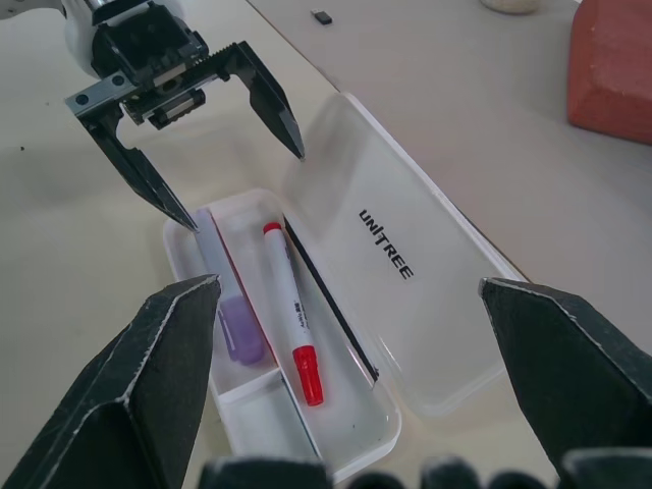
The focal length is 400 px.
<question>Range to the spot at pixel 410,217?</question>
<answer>0.225 meters</answer>
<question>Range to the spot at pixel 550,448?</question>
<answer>0.077 meters</answer>
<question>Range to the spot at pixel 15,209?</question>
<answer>0.304 meters</answer>
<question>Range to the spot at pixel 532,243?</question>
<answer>0.303 meters</answer>
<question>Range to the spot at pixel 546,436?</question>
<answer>0.078 meters</answer>
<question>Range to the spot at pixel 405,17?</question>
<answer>0.510 meters</answer>
